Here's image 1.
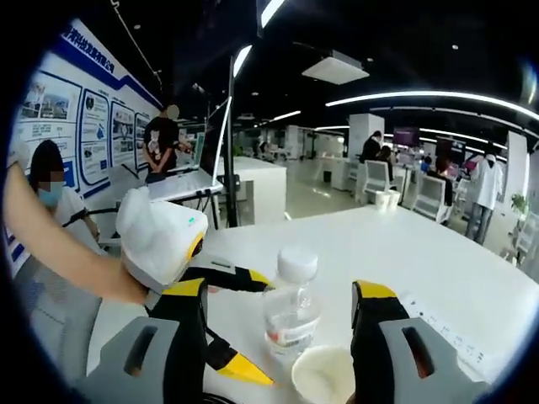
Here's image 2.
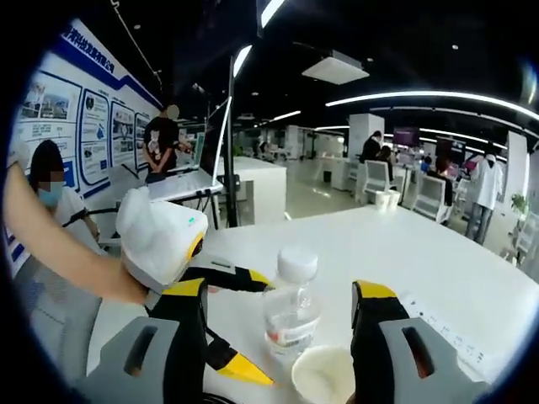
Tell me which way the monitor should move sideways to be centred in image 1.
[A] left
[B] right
A
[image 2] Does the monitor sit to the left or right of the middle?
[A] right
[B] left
A
